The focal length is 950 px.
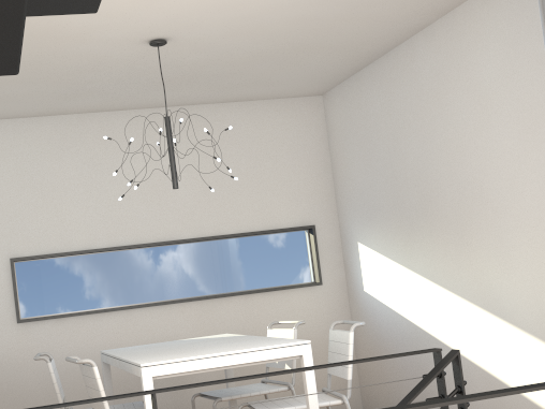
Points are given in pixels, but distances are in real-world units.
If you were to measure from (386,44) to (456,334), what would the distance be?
1.62m

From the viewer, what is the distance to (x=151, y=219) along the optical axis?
6140 mm

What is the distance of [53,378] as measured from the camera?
4.45 metres

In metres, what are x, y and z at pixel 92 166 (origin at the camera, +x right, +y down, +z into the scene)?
(-1.15, -0.24, 6.07)

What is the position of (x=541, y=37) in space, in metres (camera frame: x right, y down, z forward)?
(1.13, -0.70, 4.10)

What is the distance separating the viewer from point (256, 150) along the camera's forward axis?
252 inches

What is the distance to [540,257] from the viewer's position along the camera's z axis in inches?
167

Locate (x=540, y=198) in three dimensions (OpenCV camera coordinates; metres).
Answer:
(1.16, -0.03, 4.21)

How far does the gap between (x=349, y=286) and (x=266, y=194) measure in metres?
0.83

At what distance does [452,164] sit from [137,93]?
196 centimetres

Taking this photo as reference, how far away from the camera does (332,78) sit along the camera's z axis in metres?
6.06

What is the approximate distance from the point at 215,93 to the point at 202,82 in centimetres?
40

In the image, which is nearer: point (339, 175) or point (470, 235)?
point (470, 235)

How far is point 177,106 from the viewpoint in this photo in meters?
6.27

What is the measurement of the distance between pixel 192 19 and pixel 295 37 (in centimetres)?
74

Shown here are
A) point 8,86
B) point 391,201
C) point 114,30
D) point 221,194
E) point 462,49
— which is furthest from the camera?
point 221,194

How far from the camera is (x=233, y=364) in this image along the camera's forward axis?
375cm

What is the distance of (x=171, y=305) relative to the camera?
6.11m

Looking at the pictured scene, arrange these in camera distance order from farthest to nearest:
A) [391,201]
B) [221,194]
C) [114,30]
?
[221,194] → [391,201] → [114,30]

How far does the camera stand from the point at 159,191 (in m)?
6.17

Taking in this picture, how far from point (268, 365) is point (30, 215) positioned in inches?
74.8

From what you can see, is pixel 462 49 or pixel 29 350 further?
pixel 29 350
